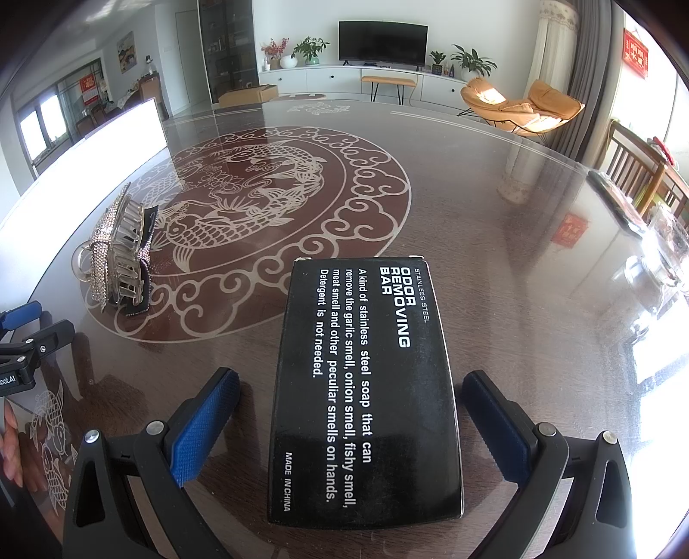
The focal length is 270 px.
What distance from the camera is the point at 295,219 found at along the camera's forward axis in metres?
0.176

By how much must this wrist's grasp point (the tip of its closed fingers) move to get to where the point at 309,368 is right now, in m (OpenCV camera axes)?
(-0.014, -0.012, -0.045)

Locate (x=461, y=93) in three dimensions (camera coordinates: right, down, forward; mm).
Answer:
(797, -1436, 1346)

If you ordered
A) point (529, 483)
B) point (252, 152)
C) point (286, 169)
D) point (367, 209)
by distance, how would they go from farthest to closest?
point (252, 152)
point (286, 169)
point (367, 209)
point (529, 483)

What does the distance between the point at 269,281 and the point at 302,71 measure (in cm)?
309.3

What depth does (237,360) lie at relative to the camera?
4.52 inches

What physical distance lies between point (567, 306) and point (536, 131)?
1.922 m

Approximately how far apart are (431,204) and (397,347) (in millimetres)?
141

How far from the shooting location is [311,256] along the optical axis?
0.154 metres

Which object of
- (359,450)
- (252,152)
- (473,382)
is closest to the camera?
(359,450)

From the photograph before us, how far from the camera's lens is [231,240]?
165 millimetres

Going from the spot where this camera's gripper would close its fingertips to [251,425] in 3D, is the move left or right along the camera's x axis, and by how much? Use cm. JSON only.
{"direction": "left", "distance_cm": 4.3}

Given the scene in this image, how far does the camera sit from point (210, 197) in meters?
0.202

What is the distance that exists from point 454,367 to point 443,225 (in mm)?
102

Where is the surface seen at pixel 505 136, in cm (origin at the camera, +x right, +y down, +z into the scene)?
(26.9, -27.4, 33.5)

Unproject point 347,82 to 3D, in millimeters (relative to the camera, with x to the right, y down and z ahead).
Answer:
(-24, -2180, 2067)

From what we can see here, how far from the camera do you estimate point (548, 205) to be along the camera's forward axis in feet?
0.672

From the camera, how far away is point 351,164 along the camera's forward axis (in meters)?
0.226

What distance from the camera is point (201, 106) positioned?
271.6 cm

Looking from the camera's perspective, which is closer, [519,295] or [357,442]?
[357,442]

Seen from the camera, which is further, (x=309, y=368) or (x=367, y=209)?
(x=367, y=209)

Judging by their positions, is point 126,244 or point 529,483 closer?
point 529,483

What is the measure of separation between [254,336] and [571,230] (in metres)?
0.280

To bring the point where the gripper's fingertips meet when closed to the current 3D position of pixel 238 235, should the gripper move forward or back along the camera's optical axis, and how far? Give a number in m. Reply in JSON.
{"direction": "forward", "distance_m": 0.038}

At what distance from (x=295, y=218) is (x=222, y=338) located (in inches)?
3.82

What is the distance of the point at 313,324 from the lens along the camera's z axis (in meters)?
0.095

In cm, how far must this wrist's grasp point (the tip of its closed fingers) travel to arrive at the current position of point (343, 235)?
8.2
